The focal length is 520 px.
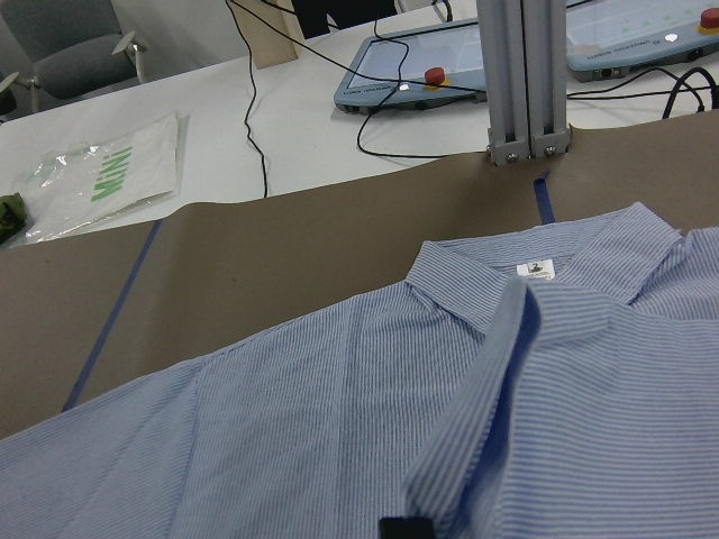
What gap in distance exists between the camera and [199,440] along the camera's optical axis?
36.5cm

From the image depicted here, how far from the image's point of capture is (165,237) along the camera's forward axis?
553mm

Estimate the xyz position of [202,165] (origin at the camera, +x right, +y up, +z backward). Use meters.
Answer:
(-0.263, 0.170, -0.864)

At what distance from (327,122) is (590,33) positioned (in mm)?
410

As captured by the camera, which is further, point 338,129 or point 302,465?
point 338,129

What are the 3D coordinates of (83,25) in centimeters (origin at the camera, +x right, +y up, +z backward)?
(-110.0, 96.3, -205.3)

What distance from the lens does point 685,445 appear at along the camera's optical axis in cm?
26.6

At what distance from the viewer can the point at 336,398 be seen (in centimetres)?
35.6

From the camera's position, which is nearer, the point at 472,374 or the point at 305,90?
the point at 472,374

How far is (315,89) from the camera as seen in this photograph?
3.083 ft

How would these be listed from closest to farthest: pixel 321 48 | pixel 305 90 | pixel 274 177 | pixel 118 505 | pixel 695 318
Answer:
pixel 695 318 → pixel 118 505 → pixel 274 177 → pixel 305 90 → pixel 321 48

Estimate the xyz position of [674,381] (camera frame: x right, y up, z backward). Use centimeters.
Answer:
(17.6, -6.4, -29.1)

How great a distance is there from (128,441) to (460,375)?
0.804 feet

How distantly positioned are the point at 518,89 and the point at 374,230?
167 millimetres

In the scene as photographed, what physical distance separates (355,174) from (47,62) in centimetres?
199.8

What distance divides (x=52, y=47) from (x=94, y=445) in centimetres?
225.7

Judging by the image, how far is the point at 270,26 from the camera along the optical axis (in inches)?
39.60

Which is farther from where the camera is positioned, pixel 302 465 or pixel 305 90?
pixel 305 90

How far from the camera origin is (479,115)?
738 mm

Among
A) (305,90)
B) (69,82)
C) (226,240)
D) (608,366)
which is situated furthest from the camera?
(69,82)

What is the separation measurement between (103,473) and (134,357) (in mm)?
102

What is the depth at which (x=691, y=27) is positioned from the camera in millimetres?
679

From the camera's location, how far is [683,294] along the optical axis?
1.101ft
